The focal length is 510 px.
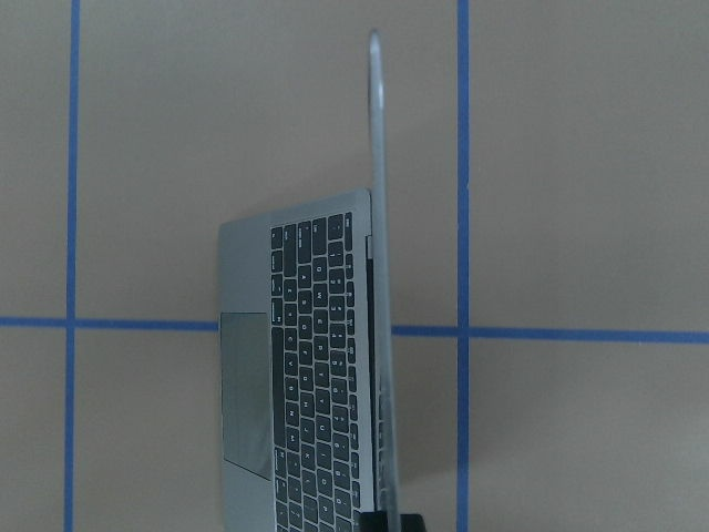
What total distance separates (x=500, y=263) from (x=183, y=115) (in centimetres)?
34.5

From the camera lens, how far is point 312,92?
50.0 centimetres

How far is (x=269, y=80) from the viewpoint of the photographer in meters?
0.508

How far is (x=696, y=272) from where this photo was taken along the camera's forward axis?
438 mm

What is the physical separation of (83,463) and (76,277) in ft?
0.632

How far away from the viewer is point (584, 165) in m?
0.455

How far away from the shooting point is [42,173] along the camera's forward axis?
548 millimetres

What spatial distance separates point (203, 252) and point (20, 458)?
0.978ft

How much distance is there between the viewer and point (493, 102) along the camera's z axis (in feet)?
1.543

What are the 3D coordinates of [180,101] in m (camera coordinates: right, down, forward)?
(-0.178, -0.170, 0.524)

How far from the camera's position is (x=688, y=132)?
0.442 meters

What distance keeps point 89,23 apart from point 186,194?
218mm

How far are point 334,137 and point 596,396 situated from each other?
334 millimetres

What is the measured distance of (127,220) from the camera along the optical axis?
529 millimetres

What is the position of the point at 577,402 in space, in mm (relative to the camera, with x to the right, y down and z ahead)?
(196, 118, 451)

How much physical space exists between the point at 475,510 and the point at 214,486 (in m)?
0.250

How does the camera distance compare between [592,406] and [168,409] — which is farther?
[168,409]

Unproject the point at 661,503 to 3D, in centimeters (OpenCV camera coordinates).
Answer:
(26.3, 20.2, 43.7)

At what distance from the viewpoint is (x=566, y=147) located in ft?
1.504

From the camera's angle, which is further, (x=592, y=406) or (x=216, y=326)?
(x=216, y=326)

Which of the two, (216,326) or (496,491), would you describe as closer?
(496,491)
